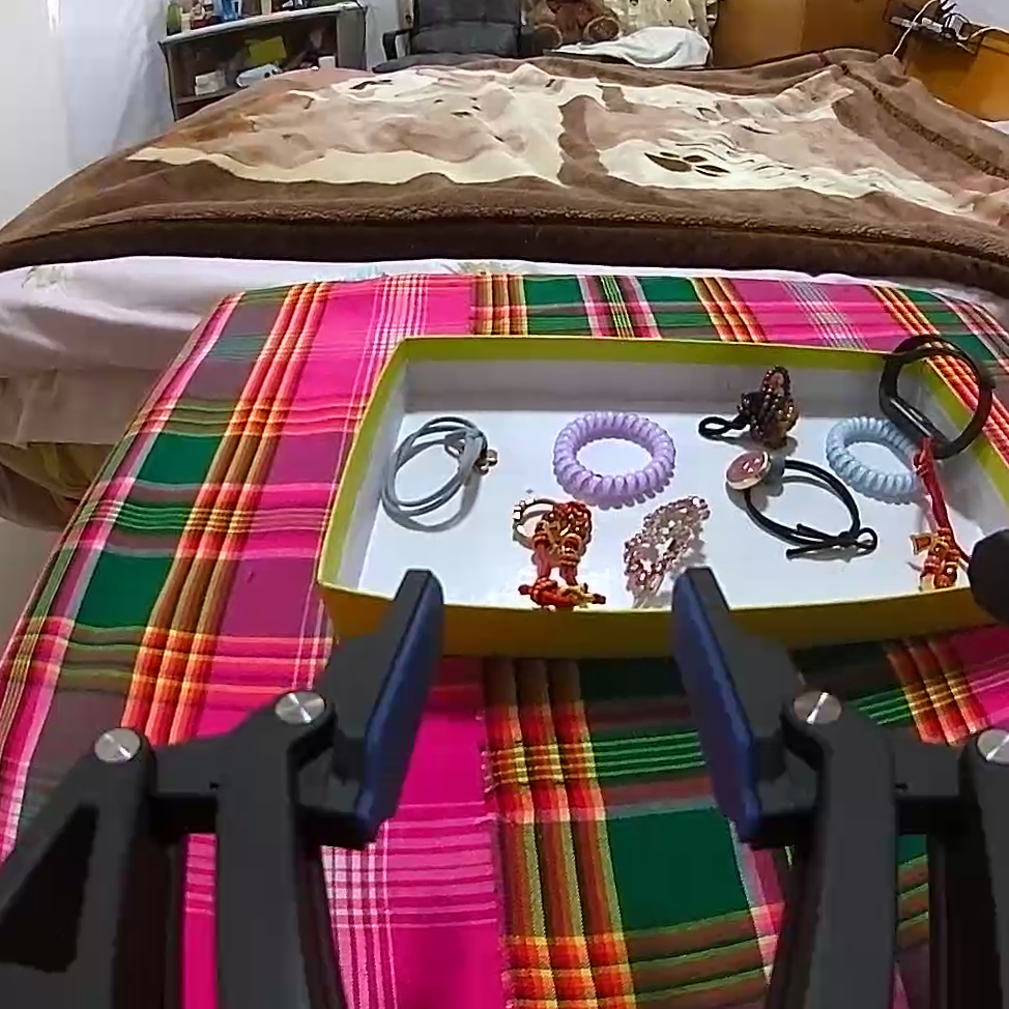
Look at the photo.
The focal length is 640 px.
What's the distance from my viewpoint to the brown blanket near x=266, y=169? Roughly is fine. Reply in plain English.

70 centimetres, roughly.

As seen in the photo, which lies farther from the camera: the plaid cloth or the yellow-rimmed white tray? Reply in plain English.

It's the yellow-rimmed white tray.

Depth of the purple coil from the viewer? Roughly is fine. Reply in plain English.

It's about 25 centimetres away.

